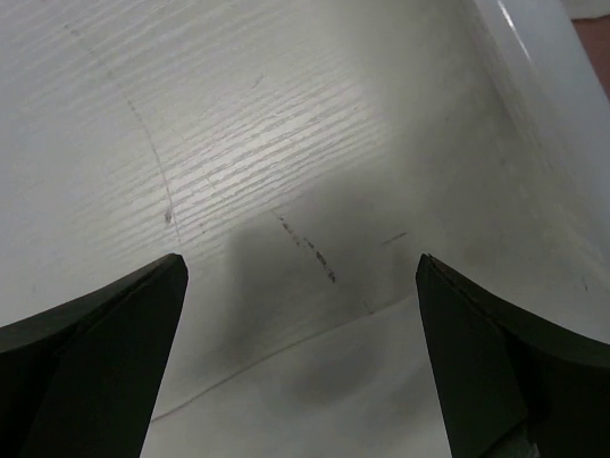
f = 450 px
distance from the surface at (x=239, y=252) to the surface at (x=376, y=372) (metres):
0.079
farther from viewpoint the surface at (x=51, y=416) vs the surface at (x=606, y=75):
surface at (x=606, y=75)
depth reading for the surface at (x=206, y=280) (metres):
0.191
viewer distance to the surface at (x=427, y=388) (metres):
0.194
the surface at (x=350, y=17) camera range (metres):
0.178
